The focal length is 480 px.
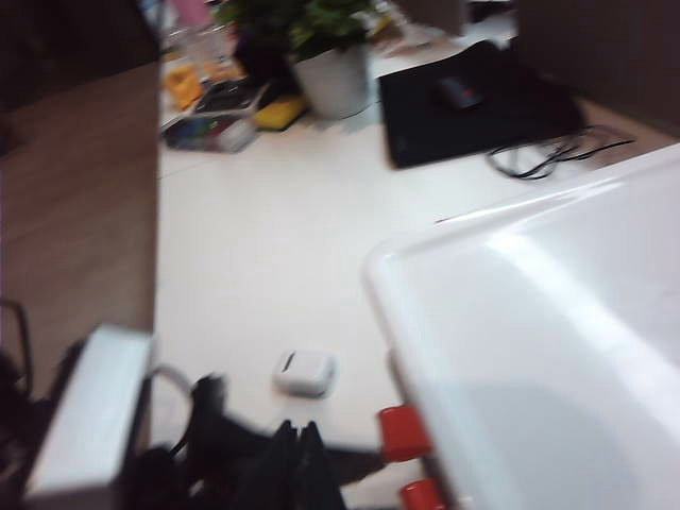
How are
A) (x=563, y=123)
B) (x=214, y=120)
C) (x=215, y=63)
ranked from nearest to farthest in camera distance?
1. (x=563, y=123)
2. (x=214, y=120)
3. (x=215, y=63)

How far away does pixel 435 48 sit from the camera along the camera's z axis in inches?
42.97

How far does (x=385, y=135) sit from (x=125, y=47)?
3726 mm

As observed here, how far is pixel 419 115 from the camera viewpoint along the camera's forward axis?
81.0cm

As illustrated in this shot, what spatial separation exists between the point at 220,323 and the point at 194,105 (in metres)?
0.789

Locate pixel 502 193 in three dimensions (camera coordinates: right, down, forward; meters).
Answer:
(0.200, -0.077, 0.623)

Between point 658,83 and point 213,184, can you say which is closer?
point 658,83

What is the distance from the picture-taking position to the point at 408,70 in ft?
3.204

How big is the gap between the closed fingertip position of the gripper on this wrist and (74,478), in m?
0.083

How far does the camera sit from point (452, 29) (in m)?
1.091

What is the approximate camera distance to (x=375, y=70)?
1083 millimetres

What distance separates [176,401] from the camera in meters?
0.486

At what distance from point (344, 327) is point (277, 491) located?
430mm

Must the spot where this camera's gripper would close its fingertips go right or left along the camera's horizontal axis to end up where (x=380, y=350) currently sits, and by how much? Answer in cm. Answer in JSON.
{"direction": "right", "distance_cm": 4.3}

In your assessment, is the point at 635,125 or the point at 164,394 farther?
the point at 635,125

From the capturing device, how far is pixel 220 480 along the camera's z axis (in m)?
0.216

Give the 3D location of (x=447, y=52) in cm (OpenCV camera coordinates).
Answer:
(22.1, -43.6, 105.3)

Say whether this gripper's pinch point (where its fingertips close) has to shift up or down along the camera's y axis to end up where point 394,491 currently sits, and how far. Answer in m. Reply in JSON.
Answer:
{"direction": "down", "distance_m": 0.142}

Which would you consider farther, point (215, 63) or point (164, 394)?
point (215, 63)

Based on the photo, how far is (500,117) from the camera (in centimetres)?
73.7

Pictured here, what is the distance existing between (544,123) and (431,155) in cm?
16.3

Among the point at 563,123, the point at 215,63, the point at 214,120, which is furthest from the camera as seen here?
the point at 215,63

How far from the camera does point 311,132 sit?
0.915 metres

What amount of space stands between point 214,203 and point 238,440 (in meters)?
0.619

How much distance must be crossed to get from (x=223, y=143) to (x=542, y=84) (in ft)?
1.875

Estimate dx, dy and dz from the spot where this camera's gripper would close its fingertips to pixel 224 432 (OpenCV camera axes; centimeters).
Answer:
(-4.6, 4.5, 12.5)

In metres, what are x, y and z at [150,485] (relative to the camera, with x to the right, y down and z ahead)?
(-0.086, 0.101, 0.213)
